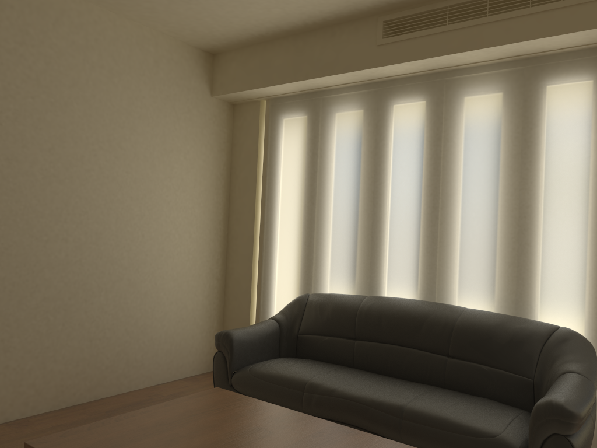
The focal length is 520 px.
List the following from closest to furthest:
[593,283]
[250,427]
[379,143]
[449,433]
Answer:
[250,427] → [449,433] → [593,283] → [379,143]

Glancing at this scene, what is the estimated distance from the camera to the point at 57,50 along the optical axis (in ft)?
12.1

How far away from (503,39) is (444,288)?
171 cm

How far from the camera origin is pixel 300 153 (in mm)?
4556

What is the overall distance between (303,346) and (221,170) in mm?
1970

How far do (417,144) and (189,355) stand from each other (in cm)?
274

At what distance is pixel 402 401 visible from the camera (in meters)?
2.83

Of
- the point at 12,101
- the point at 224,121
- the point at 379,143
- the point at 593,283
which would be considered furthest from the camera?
the point at 224,121

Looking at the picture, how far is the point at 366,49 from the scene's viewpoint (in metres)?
3.87

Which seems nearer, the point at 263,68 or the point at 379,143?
the point at 379,143

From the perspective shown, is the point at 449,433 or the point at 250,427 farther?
the point at 449,433

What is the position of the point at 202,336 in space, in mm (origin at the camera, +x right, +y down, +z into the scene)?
(-904, 1057, 4843)

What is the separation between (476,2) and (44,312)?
11.9 feet

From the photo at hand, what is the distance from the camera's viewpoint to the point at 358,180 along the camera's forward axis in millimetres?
4191

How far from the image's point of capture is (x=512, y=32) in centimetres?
324

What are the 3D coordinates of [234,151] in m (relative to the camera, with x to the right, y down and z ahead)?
(-0.63, -0.71, 5.07)

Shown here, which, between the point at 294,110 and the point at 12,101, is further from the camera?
the point at 294,110

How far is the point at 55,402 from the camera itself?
12.2 ft

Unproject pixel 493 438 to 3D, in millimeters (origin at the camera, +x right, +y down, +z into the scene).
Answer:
(939, 1034, 2489)

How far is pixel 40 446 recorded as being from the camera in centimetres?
199

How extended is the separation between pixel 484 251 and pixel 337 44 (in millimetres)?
1917

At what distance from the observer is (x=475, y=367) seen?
10.3ft

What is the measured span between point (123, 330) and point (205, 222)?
123 cm
